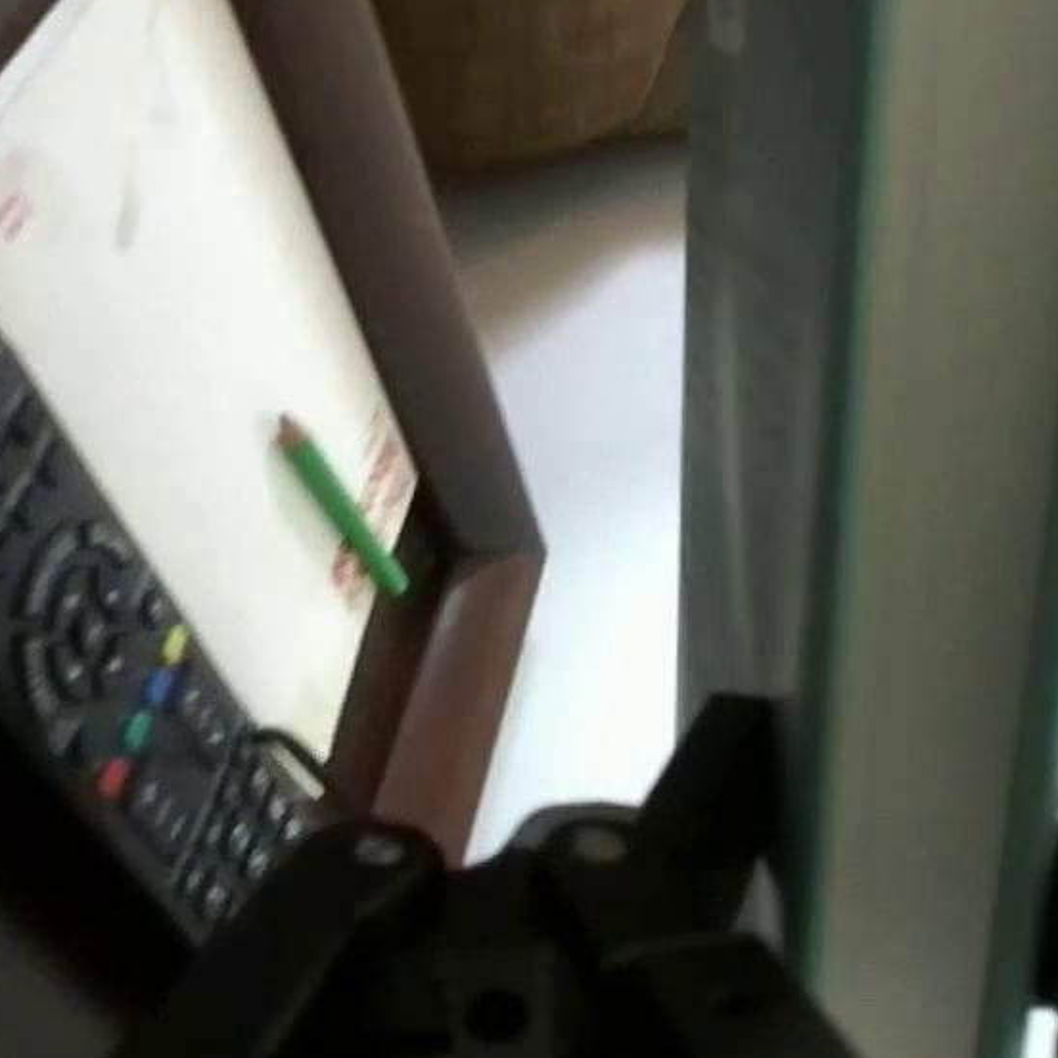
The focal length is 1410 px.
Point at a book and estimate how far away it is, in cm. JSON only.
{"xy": [104, 213], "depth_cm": 29.4}
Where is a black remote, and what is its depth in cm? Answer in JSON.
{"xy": [20, 577], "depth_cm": 24.5}
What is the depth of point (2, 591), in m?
0.240
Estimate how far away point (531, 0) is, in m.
0.601
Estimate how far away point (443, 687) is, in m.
0.452
